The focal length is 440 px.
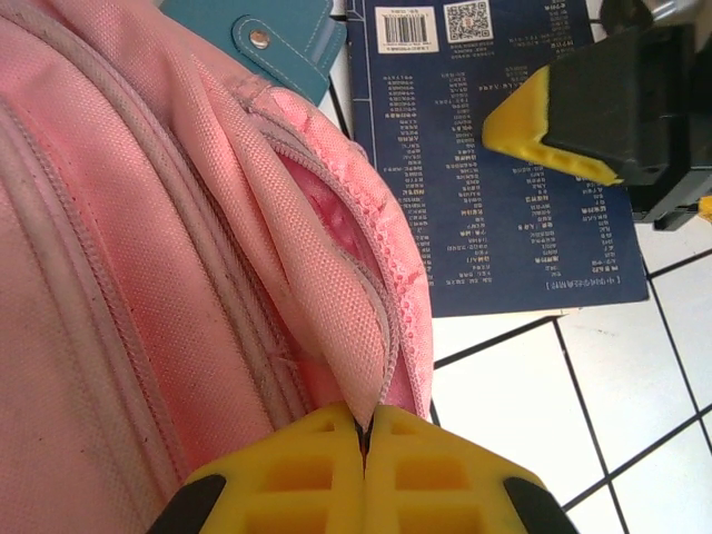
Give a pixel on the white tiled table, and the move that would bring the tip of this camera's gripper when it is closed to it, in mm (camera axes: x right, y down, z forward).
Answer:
(534, 389), offset (102, 35, 158)

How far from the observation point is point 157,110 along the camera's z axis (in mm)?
111

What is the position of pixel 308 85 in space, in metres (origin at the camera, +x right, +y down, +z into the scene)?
(-0.022, -0.091, 0.216)

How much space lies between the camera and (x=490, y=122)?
0.709ft

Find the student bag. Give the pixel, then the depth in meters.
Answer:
(134, 278), 0.106 meters

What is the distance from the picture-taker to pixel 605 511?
0.835 ft

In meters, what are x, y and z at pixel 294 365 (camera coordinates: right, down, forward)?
(-0.015, 0.025, 0.114)

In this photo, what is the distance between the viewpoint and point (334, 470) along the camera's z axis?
2.66 inches

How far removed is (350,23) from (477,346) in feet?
0.625

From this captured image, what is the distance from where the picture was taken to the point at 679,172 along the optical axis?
6.85 inches

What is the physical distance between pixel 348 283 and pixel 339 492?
0.038m

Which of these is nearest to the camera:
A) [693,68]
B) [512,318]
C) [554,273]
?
[693,68]

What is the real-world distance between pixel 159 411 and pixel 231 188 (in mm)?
56

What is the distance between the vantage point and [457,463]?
2.75 inches

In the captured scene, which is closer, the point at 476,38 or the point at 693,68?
the point at 693,68

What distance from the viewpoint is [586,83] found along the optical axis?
0.184 meters

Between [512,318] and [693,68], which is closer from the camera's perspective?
[693,68]

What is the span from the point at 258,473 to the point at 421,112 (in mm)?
208

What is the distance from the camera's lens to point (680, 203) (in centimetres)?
19.2
